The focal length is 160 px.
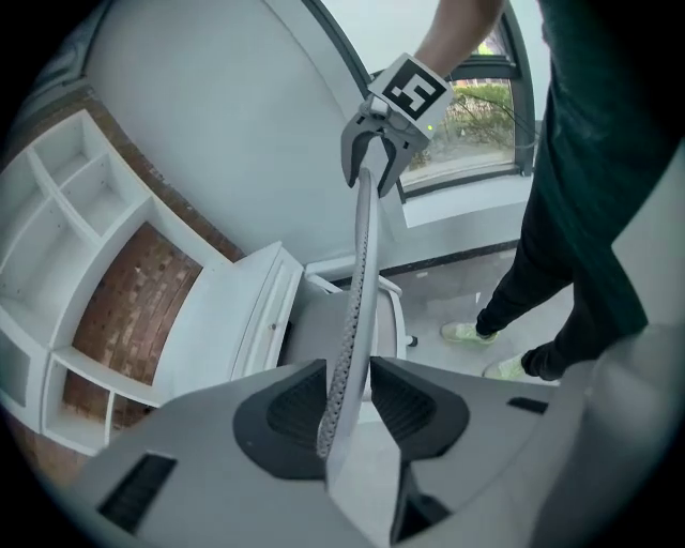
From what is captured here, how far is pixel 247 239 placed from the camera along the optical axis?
101.3 cm

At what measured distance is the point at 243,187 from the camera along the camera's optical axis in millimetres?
705

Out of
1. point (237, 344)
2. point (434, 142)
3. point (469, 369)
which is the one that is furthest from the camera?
point (434, 142)

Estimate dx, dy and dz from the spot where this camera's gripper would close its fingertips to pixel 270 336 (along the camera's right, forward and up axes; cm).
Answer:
(-24.3, 36.2, -14.3)

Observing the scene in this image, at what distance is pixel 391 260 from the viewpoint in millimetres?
1064

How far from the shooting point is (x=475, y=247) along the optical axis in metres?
0.867

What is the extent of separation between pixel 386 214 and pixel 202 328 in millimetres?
988

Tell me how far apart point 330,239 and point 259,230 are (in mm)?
460

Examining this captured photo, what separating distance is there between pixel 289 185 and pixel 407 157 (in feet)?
2.196

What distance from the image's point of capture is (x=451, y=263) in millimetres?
1008

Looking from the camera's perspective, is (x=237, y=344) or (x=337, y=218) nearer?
(x=237, y=344)

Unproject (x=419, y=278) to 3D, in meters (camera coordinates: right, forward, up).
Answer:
(0.533, 1.084, -0.025)

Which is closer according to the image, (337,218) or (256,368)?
(256,368)

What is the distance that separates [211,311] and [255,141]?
2.438ft

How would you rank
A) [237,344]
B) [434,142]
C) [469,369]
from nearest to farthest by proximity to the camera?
[237,344], [469,369], [434,142]

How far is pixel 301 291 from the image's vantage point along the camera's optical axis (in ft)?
2.882

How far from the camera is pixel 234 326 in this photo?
16.74 inches

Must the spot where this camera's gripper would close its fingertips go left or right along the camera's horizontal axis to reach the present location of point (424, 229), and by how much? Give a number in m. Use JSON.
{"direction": "right", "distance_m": 0.439}

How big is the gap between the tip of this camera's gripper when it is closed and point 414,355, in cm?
94.6

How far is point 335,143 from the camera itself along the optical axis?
53.6 cm

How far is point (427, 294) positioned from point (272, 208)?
108.9 cm

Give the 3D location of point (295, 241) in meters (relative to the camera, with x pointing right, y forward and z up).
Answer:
(-0.307, 1.001, 0.218)

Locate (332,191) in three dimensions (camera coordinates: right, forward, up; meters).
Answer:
(-0.054, 0.711, 0.399)

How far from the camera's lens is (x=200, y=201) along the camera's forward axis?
759 mm

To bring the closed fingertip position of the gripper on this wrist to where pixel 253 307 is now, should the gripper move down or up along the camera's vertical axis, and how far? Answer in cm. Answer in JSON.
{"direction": "down", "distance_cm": 4.5}

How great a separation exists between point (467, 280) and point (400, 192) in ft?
2.322

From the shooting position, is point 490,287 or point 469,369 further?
point 490,287
